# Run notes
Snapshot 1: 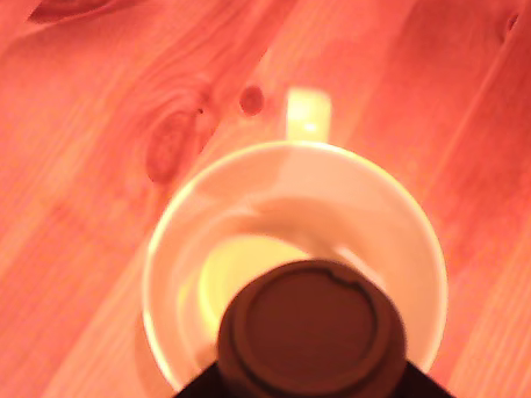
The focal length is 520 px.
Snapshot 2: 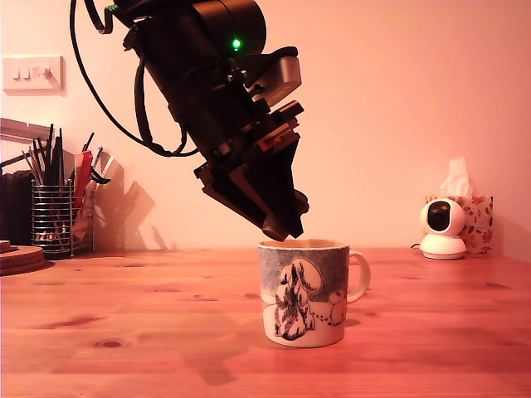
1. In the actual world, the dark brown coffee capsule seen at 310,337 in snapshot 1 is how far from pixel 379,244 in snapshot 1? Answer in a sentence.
In the real scene, the dark brown coffee capsule seen at 310,337 in snapshot 1 and pixel 379,244 in snapshot 1 are separated by 7.6 cm, point to point.
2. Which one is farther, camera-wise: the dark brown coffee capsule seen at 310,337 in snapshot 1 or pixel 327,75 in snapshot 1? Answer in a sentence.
Measured from the camera, the farther of the dark brown coffee capsule seen at 310,337 in snapshot 1 and pixel 327,75 in snapshot 1 is pixel 327,75 in snapshot 1.
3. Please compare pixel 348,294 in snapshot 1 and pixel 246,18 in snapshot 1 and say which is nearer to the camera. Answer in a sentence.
Depth-wise, of pixel 348,294 in snapshot 1 and pixel 246,18 in snapshot 1, the nearer is pixel 348,294 in snapshot 1.
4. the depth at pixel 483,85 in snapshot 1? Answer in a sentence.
From the lens, pixel 483,85 in snapshot 1 is about 24.5 cm away.
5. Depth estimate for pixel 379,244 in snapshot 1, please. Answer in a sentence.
The distance between the lens and pixel 379,244 in snapshot 1 is 16.8 cm.
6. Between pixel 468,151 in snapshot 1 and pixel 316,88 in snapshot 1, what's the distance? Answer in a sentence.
A string stretched from pixel 468,151 in snapshot 1 to pixel 316,88 in snapshot 1 would measure 7.4 cm.
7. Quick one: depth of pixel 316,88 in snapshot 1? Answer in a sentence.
The distance from the camera to pixel 316,88 in snapshot 1 is 23.8 cm.
